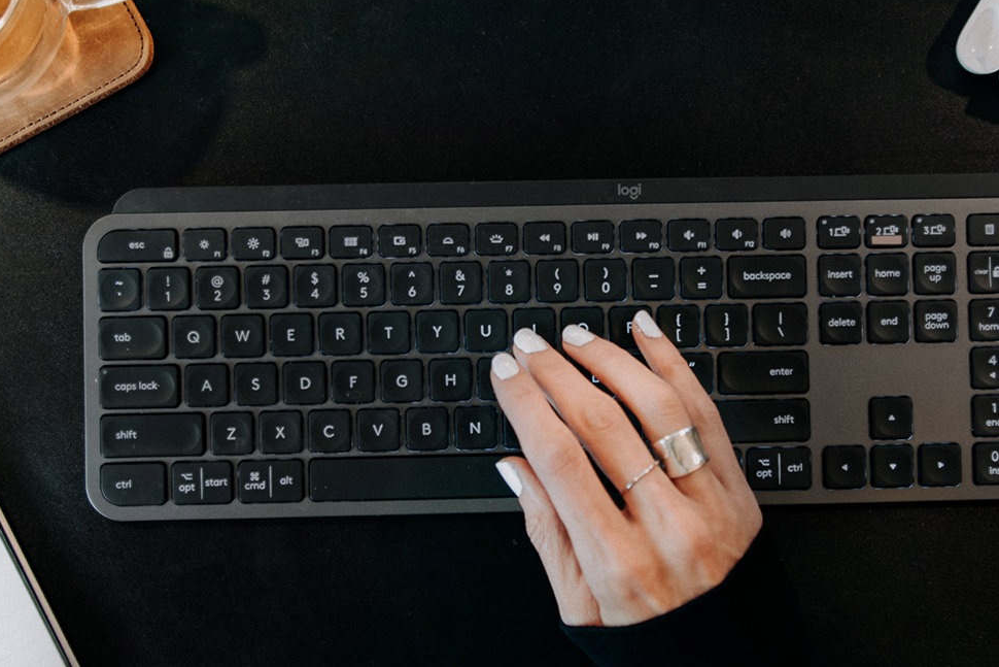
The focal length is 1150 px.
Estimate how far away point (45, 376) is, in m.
0.48
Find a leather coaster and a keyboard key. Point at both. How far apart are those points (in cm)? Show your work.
Leather coaster: at (28, 112), depth ≈ 47.8 cm
Keyboard key: at (406, 478), depth ≈ 45.9 cm
Offset in the image plane ≈ 21.9 cm
Depth offset = 47.8 − 45.9 = 1.9 cm
Straight-line distance = √(offset in the image plane² + depth offset²) = √(21.9² + 1.9²) = 22.0 cm
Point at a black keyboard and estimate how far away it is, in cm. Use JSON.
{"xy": [727, 278], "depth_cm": 46.3}
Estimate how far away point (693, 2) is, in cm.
49.4
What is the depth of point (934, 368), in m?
0.46
